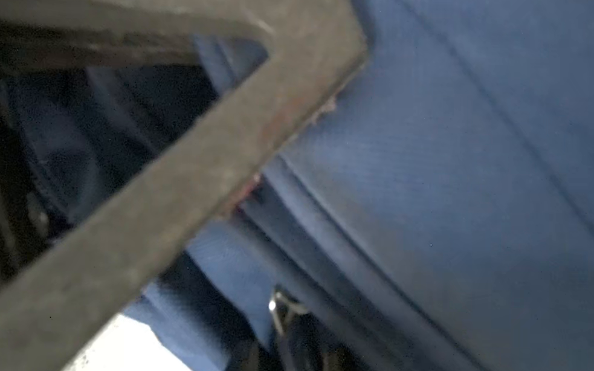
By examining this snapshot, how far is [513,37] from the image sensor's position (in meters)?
0.06

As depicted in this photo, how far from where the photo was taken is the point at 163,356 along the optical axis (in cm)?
19.4

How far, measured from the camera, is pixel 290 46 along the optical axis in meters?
0.06

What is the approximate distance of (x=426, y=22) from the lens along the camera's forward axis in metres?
0.06

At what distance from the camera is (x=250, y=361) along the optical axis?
88 millimetres

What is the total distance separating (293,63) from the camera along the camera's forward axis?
58mm
